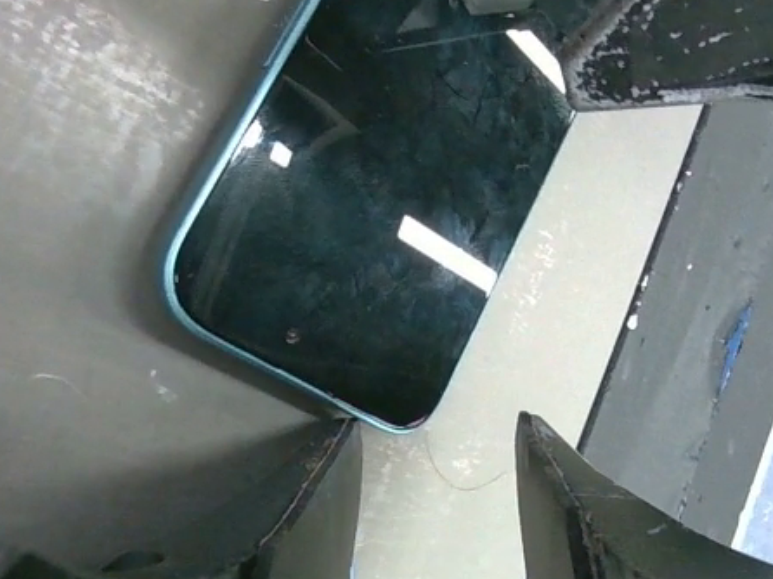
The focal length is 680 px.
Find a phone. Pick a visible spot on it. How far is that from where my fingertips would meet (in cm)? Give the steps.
Where the fingertips would meet: at (434, 433), depth ≈ 14.9 cm
Phone: at (338, 253), depth ≈ 13.3 cm
Ahead = object depth − fingertip depth = 13.3 − 14.9 = -1.6 cm
Right of the fingertips ≈ -1.9 cm
Down from the fingertips ≈ -3.7 cm
Distance = √(ahead² + right² + down²) = √((-1.6)² + (-1.9)² + (-3.7)²) = 4.5 cm
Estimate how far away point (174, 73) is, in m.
0.115
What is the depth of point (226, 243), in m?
0.117
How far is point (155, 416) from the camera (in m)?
0.124
